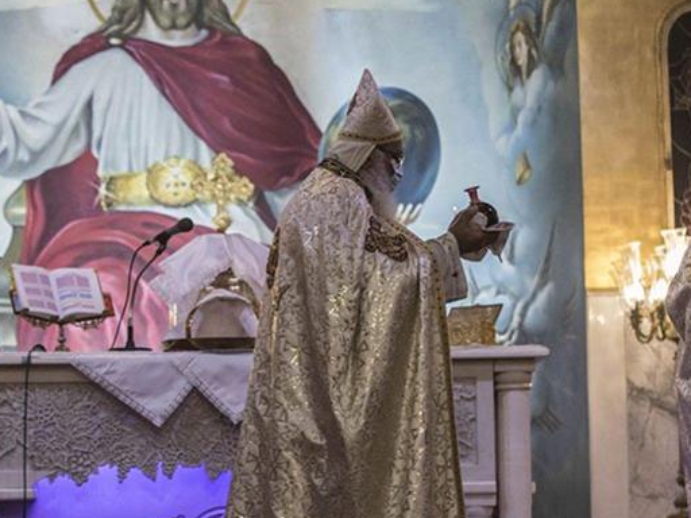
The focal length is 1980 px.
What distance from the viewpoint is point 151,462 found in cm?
813

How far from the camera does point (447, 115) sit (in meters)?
11.6

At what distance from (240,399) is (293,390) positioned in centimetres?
184

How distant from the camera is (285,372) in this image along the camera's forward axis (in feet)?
20.7

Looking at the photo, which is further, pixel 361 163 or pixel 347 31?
pixel 347 31

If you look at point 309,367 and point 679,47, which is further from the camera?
point 679,47

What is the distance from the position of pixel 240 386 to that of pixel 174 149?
3.57 meters

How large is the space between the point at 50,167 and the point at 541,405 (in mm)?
3123

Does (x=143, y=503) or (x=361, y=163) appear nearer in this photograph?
(x=361, y=163)

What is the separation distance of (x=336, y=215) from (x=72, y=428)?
2186 mm

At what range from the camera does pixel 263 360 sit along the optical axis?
639 cm

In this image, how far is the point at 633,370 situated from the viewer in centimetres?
1134

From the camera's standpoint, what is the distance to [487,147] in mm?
11589

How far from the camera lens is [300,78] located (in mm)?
11594

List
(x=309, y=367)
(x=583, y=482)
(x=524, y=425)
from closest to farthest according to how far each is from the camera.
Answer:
(x=309, y=367) < (x=524, y=425) < (x=583, y=482)

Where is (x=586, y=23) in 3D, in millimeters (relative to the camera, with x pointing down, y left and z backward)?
(-1379, -1410, -11675)

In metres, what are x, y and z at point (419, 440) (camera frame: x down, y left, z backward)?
(0.58, -0.23, -6.30)

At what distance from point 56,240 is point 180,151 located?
2.91ft

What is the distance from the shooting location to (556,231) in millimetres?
11470

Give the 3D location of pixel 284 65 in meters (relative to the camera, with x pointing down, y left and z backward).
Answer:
(-1.13, 0.36, -11.60)

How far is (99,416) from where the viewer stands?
815 cm

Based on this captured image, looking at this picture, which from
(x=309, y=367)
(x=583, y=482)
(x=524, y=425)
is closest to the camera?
(x=309, y=367)

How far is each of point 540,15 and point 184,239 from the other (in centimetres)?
249
